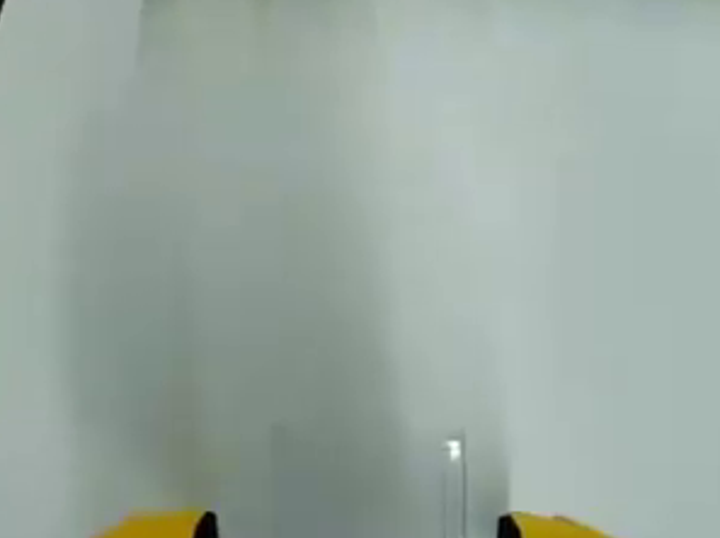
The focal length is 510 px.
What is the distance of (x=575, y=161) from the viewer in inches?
5.47

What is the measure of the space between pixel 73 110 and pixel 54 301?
6.2 cm

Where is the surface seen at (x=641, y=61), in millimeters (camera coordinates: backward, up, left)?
(-147, 72, -96)

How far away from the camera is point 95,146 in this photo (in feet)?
0.457

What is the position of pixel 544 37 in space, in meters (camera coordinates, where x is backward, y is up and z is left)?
(-0.147, 0.076, -0.060)

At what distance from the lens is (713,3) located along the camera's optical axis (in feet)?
0.508

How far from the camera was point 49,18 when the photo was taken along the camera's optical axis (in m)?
0.150

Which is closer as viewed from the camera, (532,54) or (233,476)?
(233,476)

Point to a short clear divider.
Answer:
[447,524]

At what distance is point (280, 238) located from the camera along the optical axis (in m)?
0.134

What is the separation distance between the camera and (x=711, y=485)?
12.1 cm

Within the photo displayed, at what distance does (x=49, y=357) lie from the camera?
12.8 centimetres

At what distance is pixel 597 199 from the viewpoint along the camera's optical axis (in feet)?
0.449

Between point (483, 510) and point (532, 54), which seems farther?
point (532, 54)

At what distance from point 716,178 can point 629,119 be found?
3.7 cm

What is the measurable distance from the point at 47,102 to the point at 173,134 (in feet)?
0.173

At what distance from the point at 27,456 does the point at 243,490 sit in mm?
69
